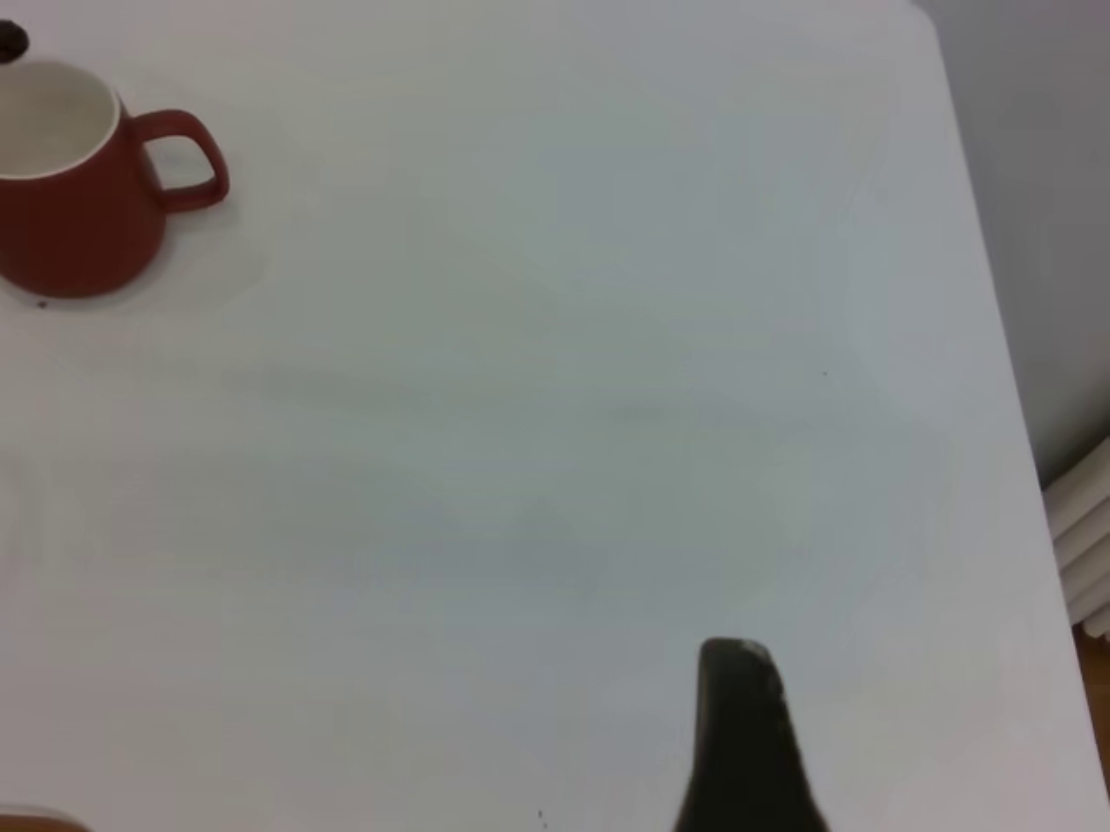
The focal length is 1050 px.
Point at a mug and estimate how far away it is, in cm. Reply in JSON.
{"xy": [78, 184], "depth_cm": 47.6}
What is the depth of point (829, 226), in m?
0.618
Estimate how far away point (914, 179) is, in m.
0.643
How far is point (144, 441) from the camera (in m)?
0.508
